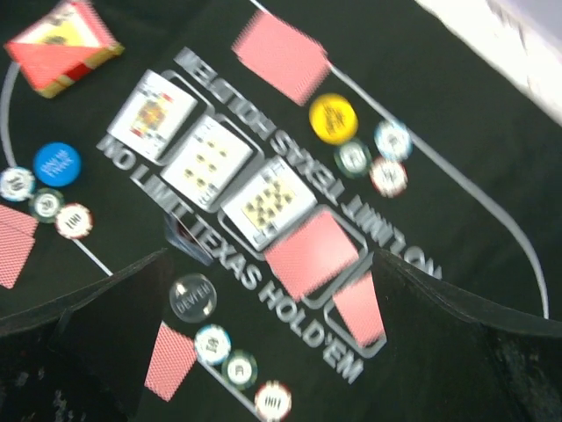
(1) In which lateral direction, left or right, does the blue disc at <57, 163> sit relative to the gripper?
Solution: Left, as far as I can tell.
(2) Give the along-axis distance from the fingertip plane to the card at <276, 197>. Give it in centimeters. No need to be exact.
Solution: Something like 18 centimeters.
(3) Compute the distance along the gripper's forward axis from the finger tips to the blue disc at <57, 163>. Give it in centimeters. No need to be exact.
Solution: 21 centimeters forward.
